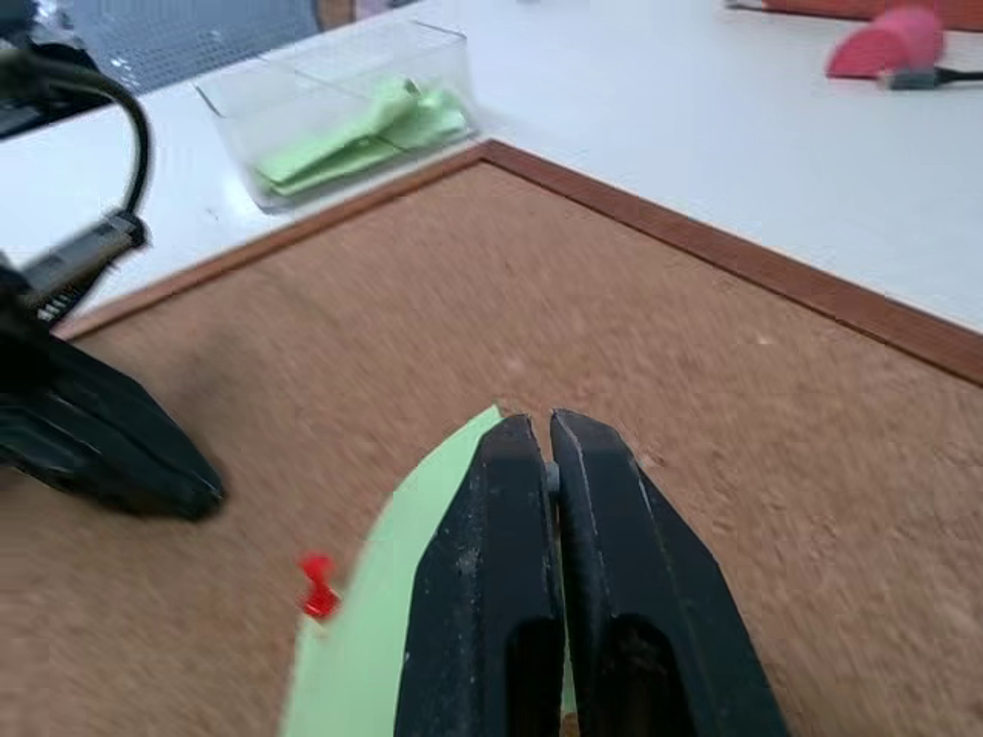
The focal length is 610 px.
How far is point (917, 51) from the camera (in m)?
0.323
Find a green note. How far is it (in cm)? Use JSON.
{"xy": [349, 656], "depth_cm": 12.1}
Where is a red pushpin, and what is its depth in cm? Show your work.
Location: (323, 599)
Edge pixels: (317, 554), (321, 618)
Size in pixels = √((321 - 317)² + (618 - 554)²) = 64 px
Physical size ≈ 1.5 cm
Distance = focal length × physical size / size in pixels = 610 × 1.5 / 64 = 14.3 cm
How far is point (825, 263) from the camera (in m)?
0.219
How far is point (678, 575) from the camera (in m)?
0.064
